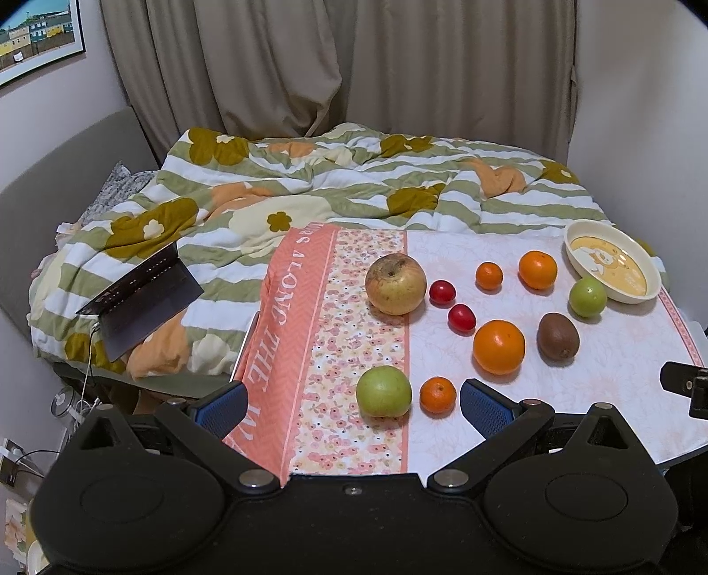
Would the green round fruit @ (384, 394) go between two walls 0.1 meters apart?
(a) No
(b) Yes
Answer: (b)
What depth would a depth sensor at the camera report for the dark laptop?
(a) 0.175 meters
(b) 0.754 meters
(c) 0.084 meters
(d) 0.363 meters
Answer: (b)
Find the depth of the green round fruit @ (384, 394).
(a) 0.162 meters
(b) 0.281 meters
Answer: (b)
